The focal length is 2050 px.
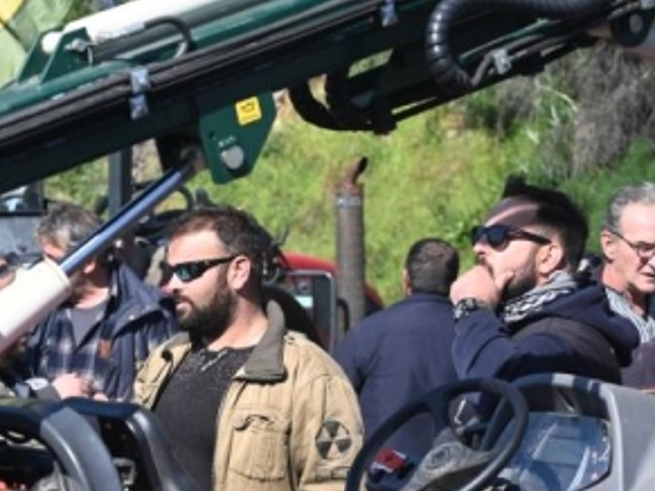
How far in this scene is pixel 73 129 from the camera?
14.4 ft

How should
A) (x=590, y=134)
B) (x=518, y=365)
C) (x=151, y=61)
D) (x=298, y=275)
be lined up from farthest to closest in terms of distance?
(x=590, y=134) > (x=298, y=275) > (x=518, y=365) > (x=151, y=61)

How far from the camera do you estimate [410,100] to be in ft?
16.8

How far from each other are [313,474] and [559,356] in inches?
30.0

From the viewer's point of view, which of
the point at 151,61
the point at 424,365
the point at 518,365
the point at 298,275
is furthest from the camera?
the point at 298,275

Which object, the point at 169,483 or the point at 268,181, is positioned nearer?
the point at 169,483

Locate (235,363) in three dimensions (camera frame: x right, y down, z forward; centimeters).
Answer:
(-26, 34, 582)

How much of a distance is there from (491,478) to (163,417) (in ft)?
5.22

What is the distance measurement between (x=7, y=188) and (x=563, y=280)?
222 centimetres

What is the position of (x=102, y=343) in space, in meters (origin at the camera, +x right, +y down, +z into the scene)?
(-0.91, 0.40, 8.25)

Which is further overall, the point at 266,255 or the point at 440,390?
the point at 266,255

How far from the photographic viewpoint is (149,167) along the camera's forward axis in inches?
709

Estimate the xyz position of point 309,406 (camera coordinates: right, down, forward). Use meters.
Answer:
(-0.05, 0.44, 5.59)

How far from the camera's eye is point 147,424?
188 inches

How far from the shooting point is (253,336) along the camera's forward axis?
590 centimetres

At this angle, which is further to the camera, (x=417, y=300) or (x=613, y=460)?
(x=417, y=300)

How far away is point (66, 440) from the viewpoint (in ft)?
14.8

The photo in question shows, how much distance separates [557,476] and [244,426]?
0.99 metres

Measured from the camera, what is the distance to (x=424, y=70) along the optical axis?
5.01 m

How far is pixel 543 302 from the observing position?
5966 mm

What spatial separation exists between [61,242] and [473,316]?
110 inches

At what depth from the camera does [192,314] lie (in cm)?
588

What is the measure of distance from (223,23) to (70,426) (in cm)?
97
